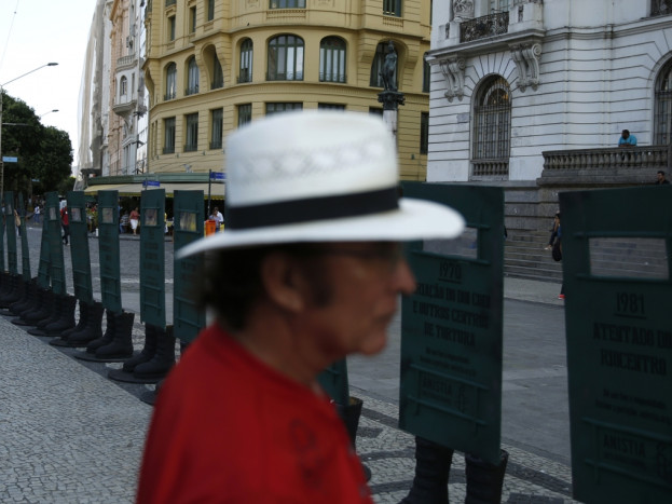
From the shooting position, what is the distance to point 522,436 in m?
6.42

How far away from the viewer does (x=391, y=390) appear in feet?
26.1

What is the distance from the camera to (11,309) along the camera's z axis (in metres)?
12.5

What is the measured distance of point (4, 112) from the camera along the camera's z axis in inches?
2849

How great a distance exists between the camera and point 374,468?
17.9 ft

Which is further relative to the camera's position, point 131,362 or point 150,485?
point 131,362

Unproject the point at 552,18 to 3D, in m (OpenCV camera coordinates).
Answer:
(6.45, -6.93, 27.93)

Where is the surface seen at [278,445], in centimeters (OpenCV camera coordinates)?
(-7, 25, 123)

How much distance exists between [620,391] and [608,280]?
425mm

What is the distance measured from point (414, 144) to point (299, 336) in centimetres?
4860

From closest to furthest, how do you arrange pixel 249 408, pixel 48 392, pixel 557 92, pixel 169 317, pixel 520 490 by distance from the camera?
pixel 249 408
pixel 520 490
pixel 48 392
pixel 169 317
pixel 557 92

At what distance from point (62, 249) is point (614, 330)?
27.2ft

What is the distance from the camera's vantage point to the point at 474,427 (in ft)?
13.8

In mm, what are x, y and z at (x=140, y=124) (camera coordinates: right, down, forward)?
(-13996, -9125, 67304)

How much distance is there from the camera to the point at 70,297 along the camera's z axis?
10.8 meters

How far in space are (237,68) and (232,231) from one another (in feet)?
155

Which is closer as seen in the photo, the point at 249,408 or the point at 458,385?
the point at 249,408

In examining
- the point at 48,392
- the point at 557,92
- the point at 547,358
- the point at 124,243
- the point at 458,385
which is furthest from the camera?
the point at 124,243

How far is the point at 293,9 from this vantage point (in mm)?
45905

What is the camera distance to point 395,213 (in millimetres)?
1347

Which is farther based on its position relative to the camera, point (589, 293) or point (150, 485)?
point (589, 293)

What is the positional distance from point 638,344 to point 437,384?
120 centimetres

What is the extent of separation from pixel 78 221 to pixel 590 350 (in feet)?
23.3
